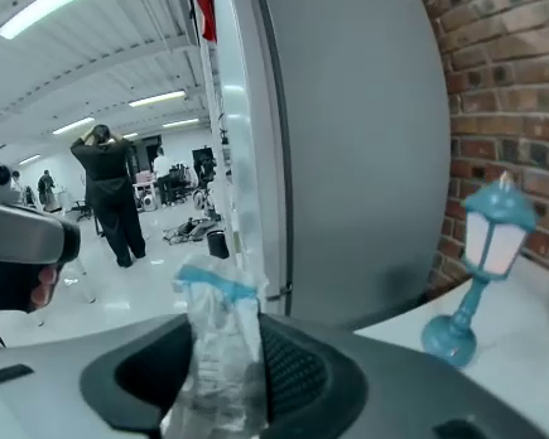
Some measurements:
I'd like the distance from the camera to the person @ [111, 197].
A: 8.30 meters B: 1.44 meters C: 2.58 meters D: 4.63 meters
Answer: B
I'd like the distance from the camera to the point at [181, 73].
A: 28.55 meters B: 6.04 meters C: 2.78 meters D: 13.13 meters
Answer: C
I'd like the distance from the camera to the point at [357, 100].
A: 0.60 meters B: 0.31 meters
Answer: B
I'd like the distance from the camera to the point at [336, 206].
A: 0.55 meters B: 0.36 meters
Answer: B
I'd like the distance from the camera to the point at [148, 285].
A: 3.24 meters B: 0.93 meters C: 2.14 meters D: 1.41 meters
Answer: D
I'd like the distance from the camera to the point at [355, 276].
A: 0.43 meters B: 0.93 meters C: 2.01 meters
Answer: A
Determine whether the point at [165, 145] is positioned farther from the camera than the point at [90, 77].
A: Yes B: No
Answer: A
